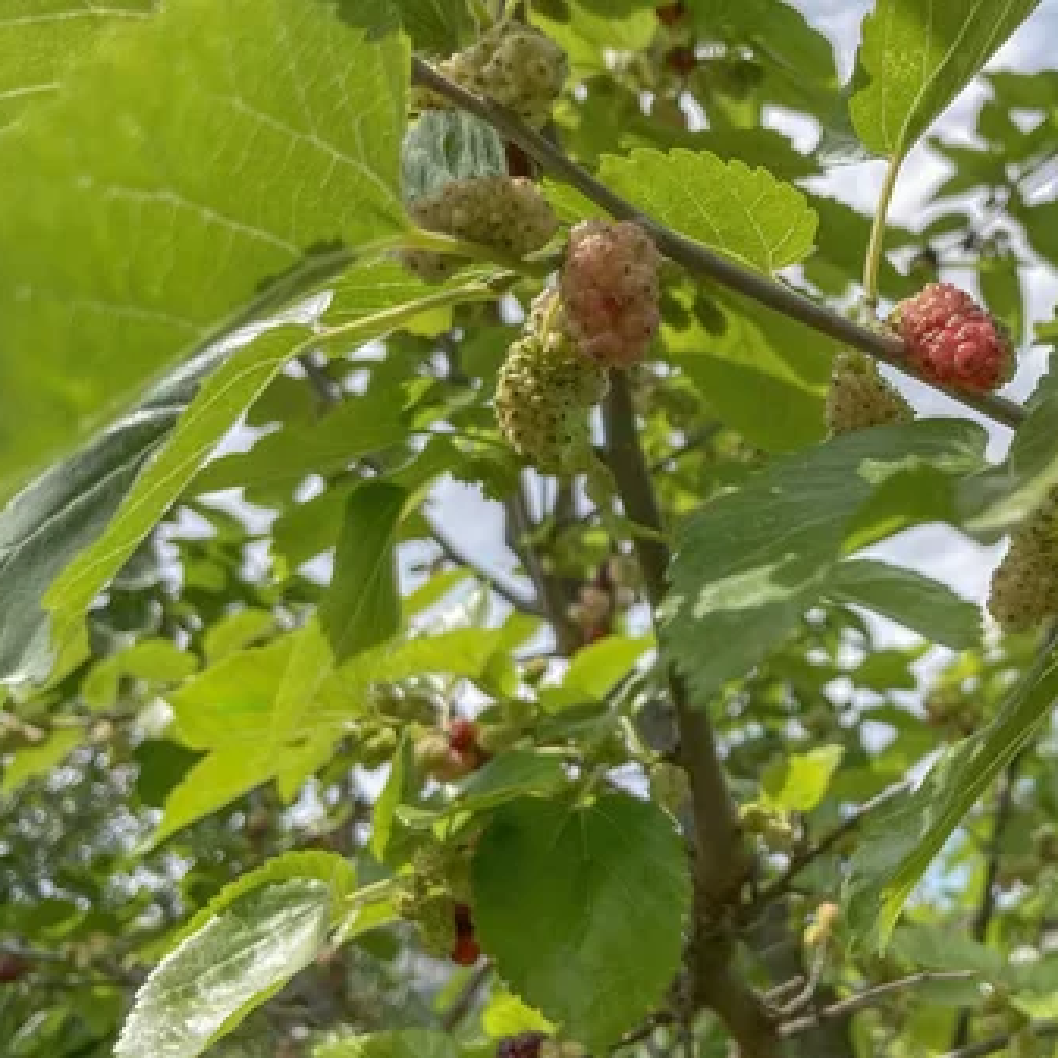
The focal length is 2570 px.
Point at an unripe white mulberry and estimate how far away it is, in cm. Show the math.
Position in the image: (547, 400)
Edges: (544, 315), (560, 472)
Apparent span = √((560 − 544)² + (472 − 315)²) = 158 px
Physical span ≈ 2.3 cm
Depth = focal length × physical span ÷ apparent span = 2570 × 2.3 ÷ 158 = 37.4 cm
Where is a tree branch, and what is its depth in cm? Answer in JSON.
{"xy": [1006, 409], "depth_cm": 36.3}
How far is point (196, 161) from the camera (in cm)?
28.7
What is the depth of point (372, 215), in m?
0.320
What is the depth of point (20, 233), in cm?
26.6
